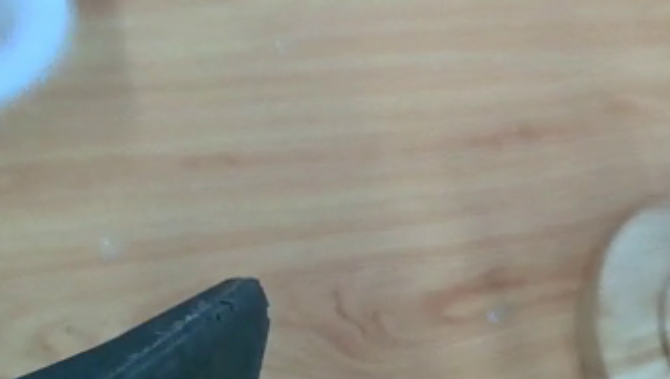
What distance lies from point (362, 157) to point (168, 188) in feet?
0.281

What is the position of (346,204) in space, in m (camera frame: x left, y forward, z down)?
(-0.007, 0.387, 0.007)

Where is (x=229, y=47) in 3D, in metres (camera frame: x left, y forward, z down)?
(0.047, 0.412, -0.066)

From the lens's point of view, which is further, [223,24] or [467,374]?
[223,24]

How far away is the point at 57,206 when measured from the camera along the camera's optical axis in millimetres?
366

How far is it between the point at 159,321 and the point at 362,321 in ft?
0.796

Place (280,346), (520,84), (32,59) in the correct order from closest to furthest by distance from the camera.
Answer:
(32,59) < (280,346) < (520,84)

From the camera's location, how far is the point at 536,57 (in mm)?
444

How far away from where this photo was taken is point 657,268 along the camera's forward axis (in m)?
0.375

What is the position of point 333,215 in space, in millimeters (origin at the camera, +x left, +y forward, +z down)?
(0, 384, 12)

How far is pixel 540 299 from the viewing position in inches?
15.06

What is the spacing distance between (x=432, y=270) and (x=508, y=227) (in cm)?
4.6

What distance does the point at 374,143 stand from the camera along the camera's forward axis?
0.404m

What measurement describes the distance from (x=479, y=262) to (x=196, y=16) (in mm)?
176

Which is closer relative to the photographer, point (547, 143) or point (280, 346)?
point (280, 346)

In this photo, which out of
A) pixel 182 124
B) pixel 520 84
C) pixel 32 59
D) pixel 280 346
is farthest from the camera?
pixel 520 84

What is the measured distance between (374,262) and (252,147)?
75mm

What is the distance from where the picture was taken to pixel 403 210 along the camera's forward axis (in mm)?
391

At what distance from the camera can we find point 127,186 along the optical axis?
37.5 centimetres

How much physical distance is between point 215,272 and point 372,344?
0.071m

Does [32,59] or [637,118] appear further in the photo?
[637,118]

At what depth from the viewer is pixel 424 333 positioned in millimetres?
366

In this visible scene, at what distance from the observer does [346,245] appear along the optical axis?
379 mm
